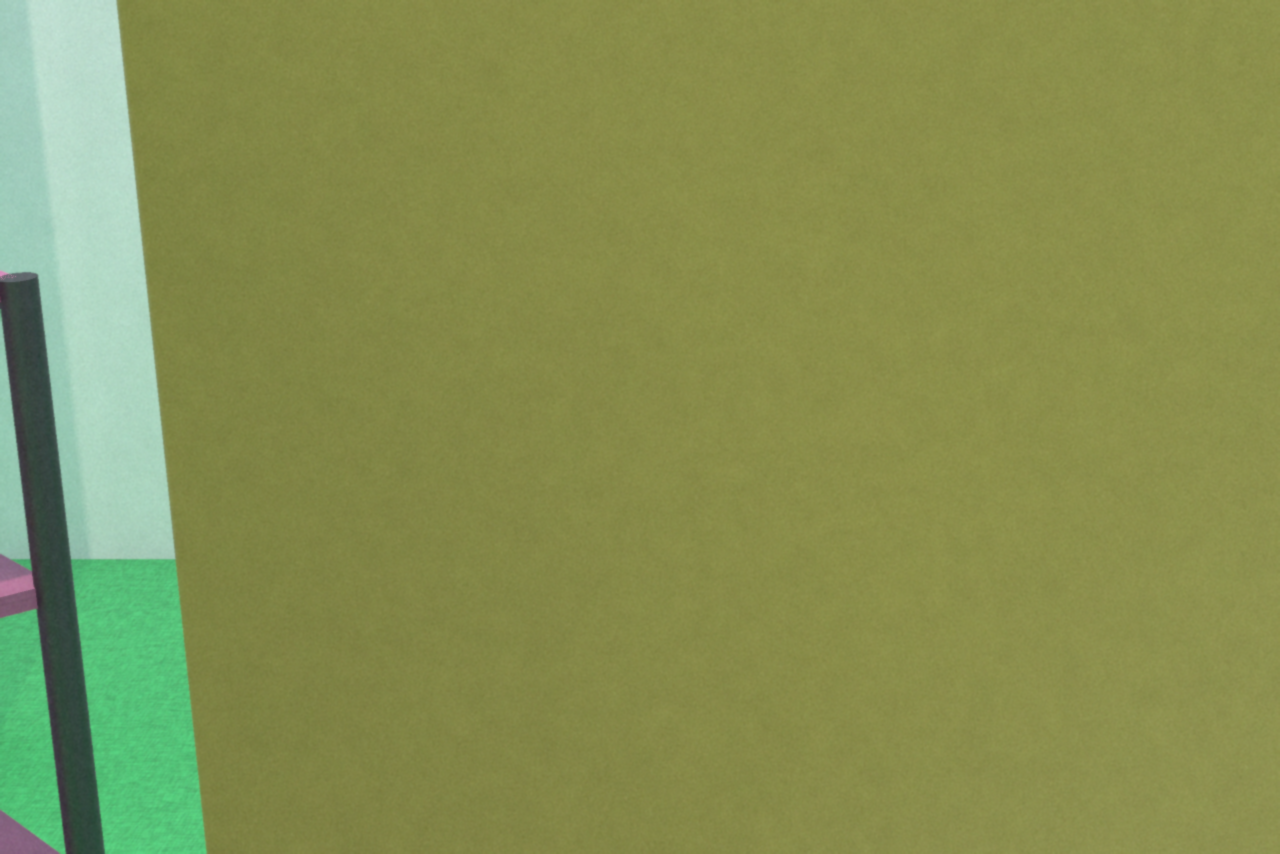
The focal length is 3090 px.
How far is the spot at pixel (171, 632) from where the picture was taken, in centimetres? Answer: 309
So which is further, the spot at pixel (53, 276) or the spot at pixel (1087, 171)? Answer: spot at pixel (53, 276)
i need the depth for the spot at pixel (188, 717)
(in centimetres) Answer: 286
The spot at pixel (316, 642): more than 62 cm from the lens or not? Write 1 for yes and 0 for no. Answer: 0
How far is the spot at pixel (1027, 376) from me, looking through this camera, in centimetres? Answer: 22
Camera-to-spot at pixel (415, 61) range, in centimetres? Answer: 24
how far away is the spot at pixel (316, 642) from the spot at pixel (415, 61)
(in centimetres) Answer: 5
